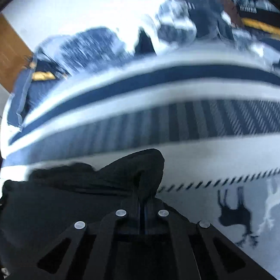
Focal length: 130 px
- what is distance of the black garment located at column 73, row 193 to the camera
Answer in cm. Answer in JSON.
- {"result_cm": 18.6}
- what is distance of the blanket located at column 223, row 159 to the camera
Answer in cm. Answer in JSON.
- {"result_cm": 17.6}
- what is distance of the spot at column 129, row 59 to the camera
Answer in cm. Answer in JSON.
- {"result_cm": 45.0}
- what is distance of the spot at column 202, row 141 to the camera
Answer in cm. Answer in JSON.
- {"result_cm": 20.2}
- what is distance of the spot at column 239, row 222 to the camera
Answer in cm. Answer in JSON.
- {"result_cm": 12.0}
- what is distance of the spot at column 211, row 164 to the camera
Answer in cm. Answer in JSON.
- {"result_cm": 17.9}
